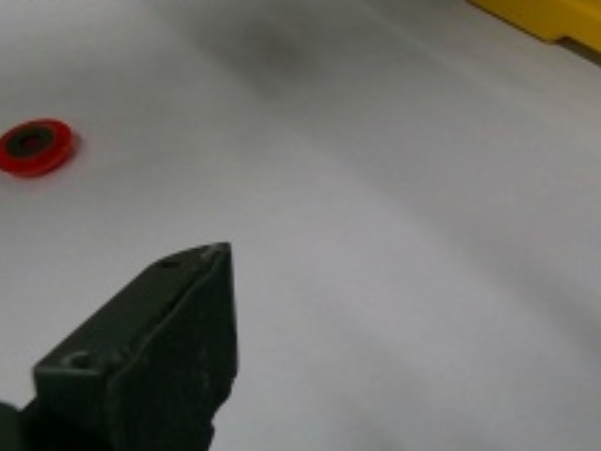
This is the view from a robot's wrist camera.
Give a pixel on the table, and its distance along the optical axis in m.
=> (404, 176), 0.225 metres
